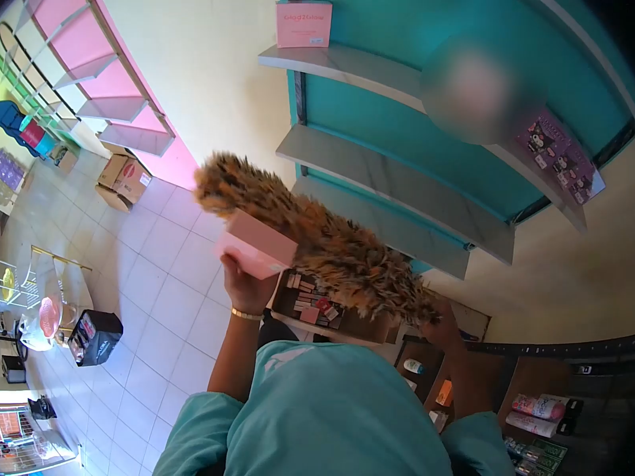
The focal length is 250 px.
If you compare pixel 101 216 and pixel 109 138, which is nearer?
pixel 109 138

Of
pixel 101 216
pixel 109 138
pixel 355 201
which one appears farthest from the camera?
pixel 101 216

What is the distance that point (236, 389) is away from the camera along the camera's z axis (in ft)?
1.05

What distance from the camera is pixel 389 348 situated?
104.4 cm

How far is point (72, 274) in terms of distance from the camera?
1.09 meters

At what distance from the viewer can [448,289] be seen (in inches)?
42.49

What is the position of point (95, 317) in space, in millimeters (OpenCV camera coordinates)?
(-1293, 461, 930)

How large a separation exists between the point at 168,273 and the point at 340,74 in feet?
4.68

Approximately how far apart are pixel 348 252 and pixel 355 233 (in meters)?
0.03

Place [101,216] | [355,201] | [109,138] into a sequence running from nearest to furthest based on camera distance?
[355,201] → [109,138] → [101,216]

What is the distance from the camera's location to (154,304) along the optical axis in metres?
1.19

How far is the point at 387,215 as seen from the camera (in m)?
0.71

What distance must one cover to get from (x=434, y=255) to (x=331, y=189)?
1.266 feet

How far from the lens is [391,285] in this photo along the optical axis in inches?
13.24

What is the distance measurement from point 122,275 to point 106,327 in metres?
0.39

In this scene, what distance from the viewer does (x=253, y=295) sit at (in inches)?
12.43

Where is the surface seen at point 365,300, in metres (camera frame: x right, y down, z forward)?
(0.066, 0.084, 0.321)

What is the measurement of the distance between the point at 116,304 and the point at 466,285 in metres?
2.05

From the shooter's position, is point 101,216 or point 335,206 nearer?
point 335,206

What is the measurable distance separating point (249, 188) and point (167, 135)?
80.3 cm

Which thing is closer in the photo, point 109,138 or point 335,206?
point 335,206

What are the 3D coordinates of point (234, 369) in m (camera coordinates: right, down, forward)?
(-0.126, 0.205, 0.323)

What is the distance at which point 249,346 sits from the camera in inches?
13.35
